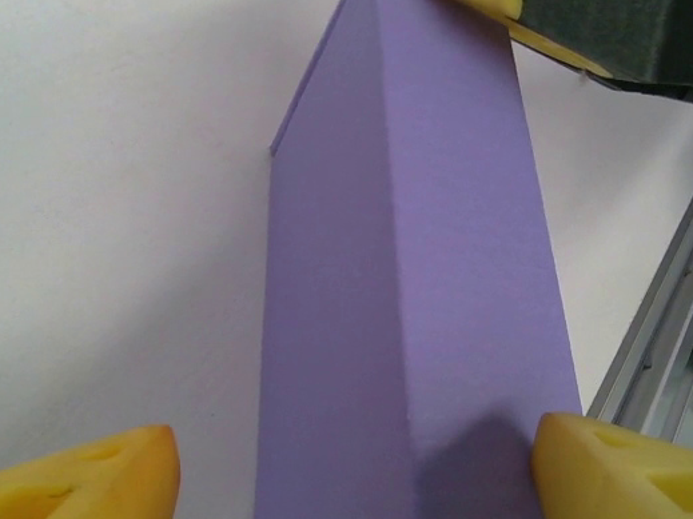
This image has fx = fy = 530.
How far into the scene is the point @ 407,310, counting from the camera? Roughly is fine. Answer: 10 cm
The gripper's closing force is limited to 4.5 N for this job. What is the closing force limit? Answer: 4.5 N
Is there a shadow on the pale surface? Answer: Yes, a soft shadow falls across it.
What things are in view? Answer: A purple box-like object, a pale surface, yellow gripper fingertips, a dark object with yellow at the top right, and a grey metallic strip at the right edge.
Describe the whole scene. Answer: A purple object with flat faces and straight edges fills the middle of the view against a pale surface. Yellow fingertips show at the lower left and lower right, and a dark object with a yellow part is at the top right. A grey metallic strip runs along the right edge.
